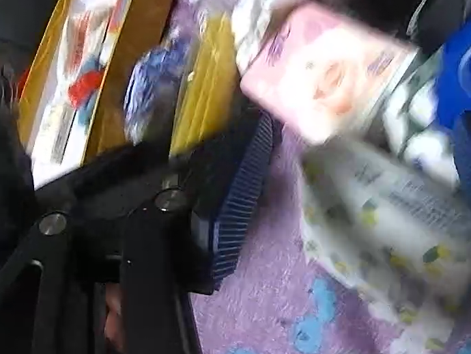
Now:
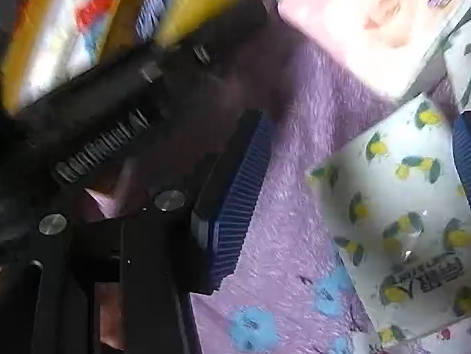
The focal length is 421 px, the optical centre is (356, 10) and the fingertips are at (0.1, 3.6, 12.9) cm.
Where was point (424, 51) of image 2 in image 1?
[366, 114]
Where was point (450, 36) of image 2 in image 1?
[388, 99]
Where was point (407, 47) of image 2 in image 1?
[350, 112]
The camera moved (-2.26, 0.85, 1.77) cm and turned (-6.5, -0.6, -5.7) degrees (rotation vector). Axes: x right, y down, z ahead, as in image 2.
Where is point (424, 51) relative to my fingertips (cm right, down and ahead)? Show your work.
Match in image 1: (366, 114)
Lens distortion: small
With the camera's turn undone = (366, 114) rotated by (6.5, 0.6, 5.7) degrees = (362, 65)
Disparity in x = 362 - 424 = -62 px
Pixels from centre = 362 - 356 = 6 px
Depth = (focal length * move right - pixels from centre * move ahead) / disparity = (421 * (-2.26) - 6 * 1.77) / (-62) = (-951.46 - 10.62) / (-62) = -962.08 / (-62) = 15.5 cm
Right of the camera = (x - centre x) * depth / focal length = (424 - 356) * 15.5 / 421 = 2.5 cm
Down from the camera = (y - centre y) * depth / focal length = (51 - 10) * 15.5 / 421 = 1.5 cm
Offset = (right, down, depth) - fingertips = (2.5, 1.5, 15.5) - (0.1, 3.6, 12.9) = (2.4, -2.1, 2.6) cm
Is that point where the fingertips would close? no
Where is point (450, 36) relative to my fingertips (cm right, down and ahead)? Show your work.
Match in image 1: (388, 99)
Lens distortion: small
With the camera's turn undone = (388, 99) rotated by (6.5, 0.6, 5.7) degrees = (385, 53)
Disparity in x = 385 - 450 = -65 px
Pixels from centre = 385 - 356 = 29 px
Depth = (focal length * move right - pixels from centre * move ahead) / disparity = (421 * (-2.26) - 29 * 1.77) / (-65) = (-951.46 - 51.33) / (-65) = -1002.79 / (-65) = 15.4 cm
Right of the camera = (x - centre x) * depth / focal length = (450 - 356) * 15.4 / 421 = 3.4 cm
Down from the camera = (y - centre y) * depth / focal length = (36 - 10) * 15.4 / 421 = 1.0 cm
Offset = (right, down, depth) - fingertips = (3.4, 1.0, 15.4) - (0.1, 3.6, 12.9) = (3.3, -2.6, 2.5) cm
Is that point where the fingertips would close? no
